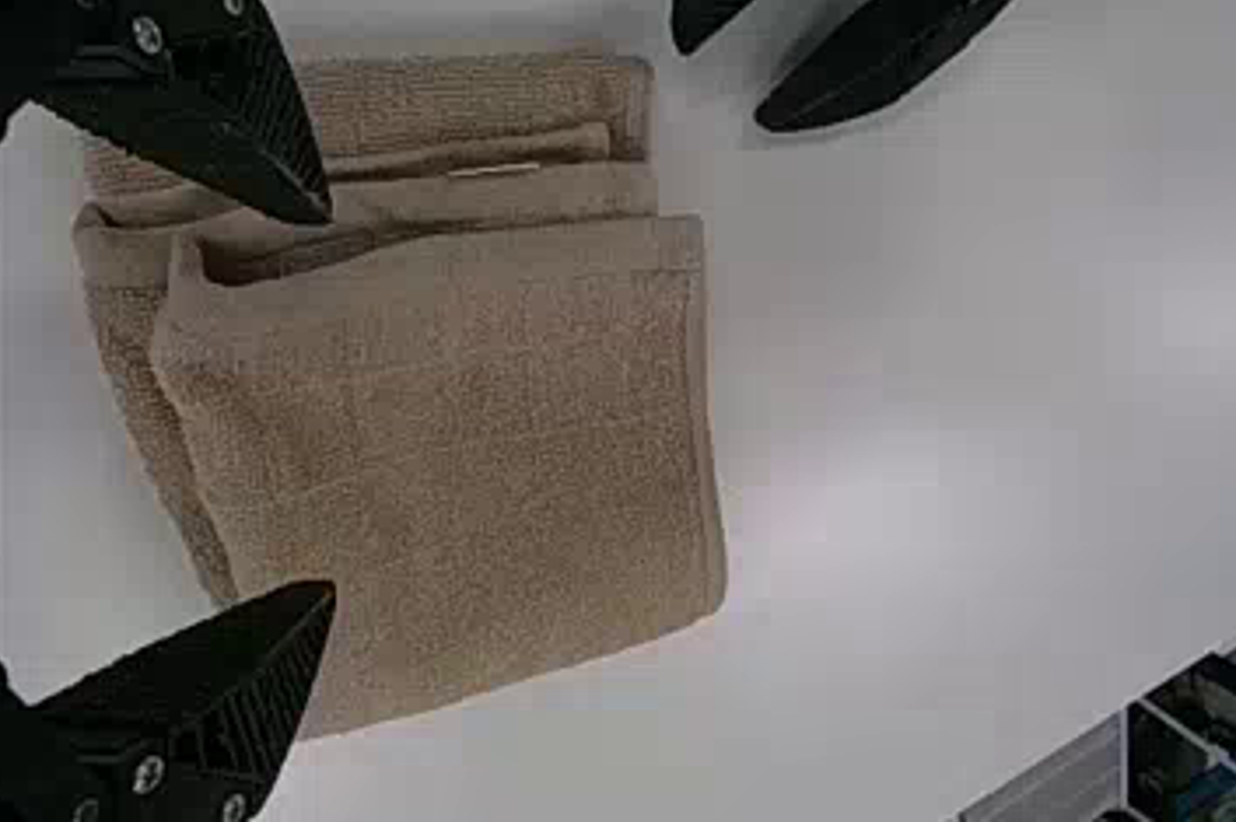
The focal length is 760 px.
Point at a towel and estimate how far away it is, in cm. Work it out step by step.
Location: (407, 376)
Edges: (144, 461), (702, 287)
Apparent size = √((702 - 144)² + (461 - 287)²) = 584 px
Real size ≈ 18.2 cm
Depth = focal length × real size / apparent size = 760 × 18.2 / 584 = 23.7 cm
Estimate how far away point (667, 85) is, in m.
0.28
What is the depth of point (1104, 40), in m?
0.35
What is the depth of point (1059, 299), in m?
0.38
